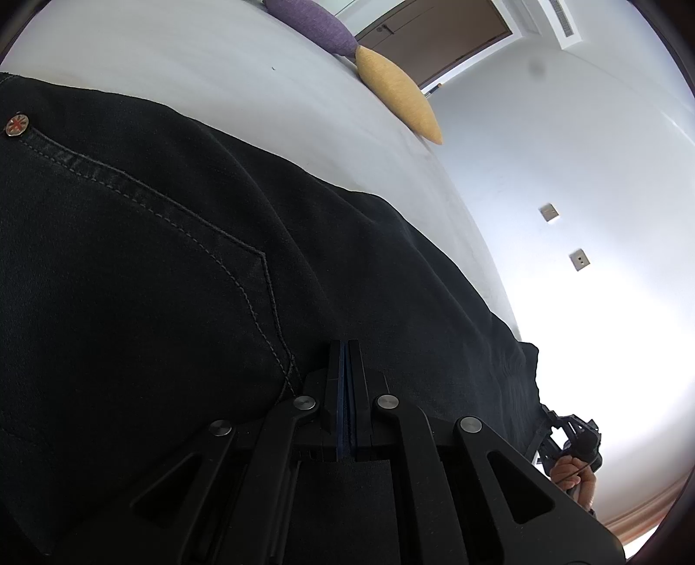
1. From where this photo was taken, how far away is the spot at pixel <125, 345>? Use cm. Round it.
7 cm
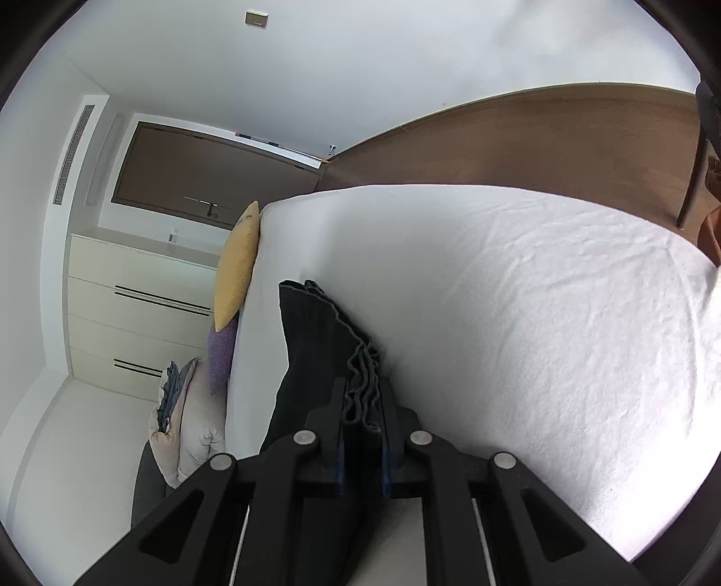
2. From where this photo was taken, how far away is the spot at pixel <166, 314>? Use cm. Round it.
198 cm
